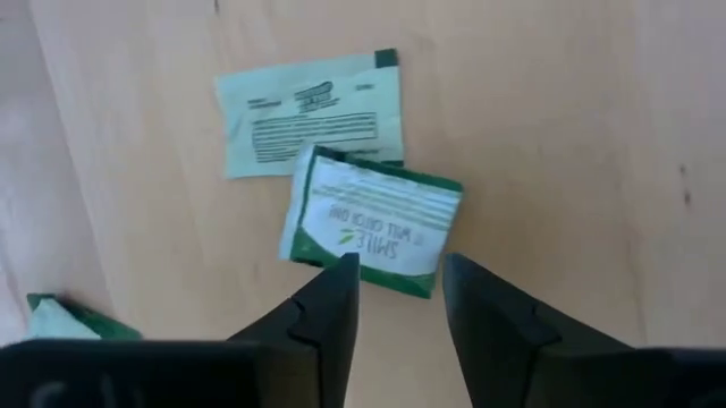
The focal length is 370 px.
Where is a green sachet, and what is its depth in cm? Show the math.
Pixel: (371, 209)
Edges: (291, 201), (445, 240)
Size in pixels = √((445 - 291)² + (240 - 201)²) = 159 px
Real size ≈ 5.1 cm
Distance = focal length · real size / size in pixels = 370 · 5.1 / 159 = 11.9 cm
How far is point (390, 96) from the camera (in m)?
0.112
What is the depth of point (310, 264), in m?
0.122
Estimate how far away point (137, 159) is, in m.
0.137
